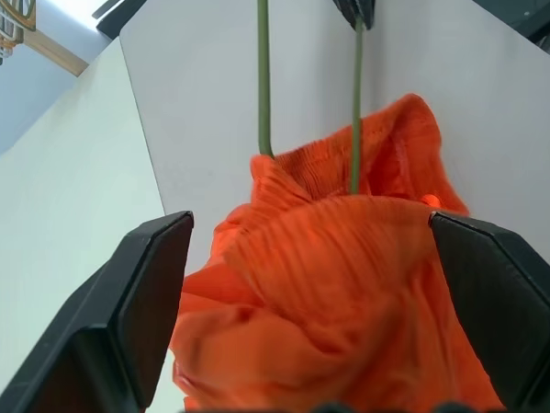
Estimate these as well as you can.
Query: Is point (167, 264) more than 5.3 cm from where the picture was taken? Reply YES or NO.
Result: YES
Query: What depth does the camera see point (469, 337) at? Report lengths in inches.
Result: 3.3 in
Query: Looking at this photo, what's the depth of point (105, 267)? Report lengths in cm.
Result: 6.9 cm
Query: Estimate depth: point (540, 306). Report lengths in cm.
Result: 6.3 cm
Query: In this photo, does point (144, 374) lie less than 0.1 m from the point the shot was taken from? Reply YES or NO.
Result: YES
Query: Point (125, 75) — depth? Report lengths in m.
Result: 0.582 m
